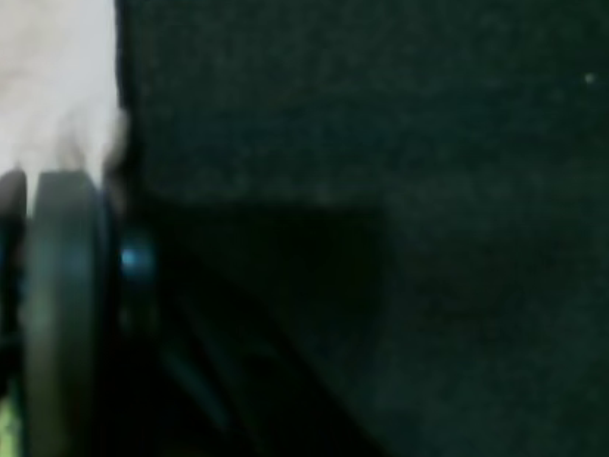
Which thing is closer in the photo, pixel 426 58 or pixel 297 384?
pixel 297 384

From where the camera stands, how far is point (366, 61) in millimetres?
132

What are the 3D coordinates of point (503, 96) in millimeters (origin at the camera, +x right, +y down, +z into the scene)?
(28, -19, 136)

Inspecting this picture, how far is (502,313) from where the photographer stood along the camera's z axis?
0.140 metres

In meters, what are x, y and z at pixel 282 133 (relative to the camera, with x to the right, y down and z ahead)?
(-0.004, -0.015, 0.131)

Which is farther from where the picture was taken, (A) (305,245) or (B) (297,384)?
(A) (305,245)

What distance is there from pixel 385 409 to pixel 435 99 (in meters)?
0.049

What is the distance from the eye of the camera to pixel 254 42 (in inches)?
5.07

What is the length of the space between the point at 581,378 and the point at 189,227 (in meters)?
0.067

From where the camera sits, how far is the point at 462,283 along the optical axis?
0.453 ft

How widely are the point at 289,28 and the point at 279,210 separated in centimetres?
2.7

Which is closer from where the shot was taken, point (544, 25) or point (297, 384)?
point (297, 384)

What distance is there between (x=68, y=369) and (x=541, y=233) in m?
0.083

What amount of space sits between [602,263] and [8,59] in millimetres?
97

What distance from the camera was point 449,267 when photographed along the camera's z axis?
5.41 inches

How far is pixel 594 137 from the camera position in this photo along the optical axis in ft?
0.455

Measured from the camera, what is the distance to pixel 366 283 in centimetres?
13.6

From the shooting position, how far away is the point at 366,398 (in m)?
0.138

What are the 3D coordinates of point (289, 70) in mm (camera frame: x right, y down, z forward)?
(-3, -24, 130)

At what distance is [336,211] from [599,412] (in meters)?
0.053

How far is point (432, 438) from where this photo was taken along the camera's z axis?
5.52 inches
